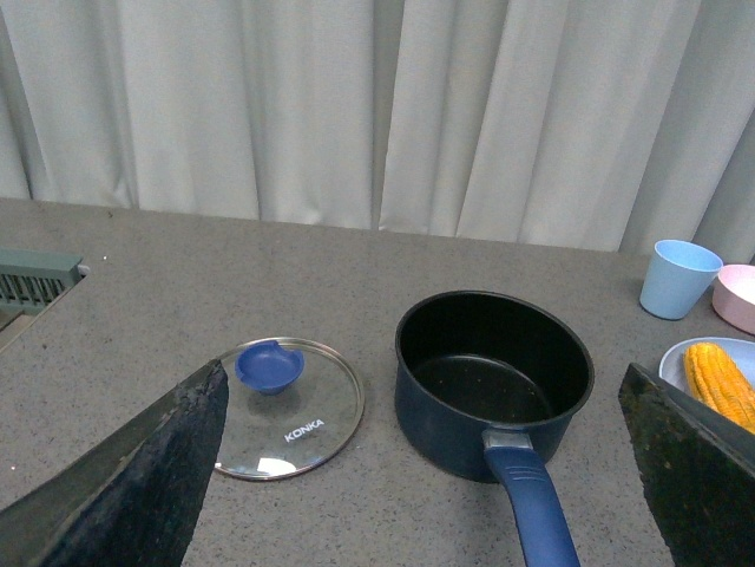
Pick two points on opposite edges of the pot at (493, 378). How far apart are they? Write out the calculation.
Real size ≈ 13.4 cm
Opposite edges: (399, 420), (563, 433)
Apparent size = √((563 − 399)² + (433 − 420)²) = 165 px
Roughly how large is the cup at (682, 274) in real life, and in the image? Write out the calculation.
Real size ≈ 10.7 cm
Opposite edges: (669, 319), (692, 243)
Apparent size = √((692 − 669)² + (319 − 243)²) = 79 px
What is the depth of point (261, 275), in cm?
63.1
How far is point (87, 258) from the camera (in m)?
0.644
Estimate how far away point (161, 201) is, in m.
0.760
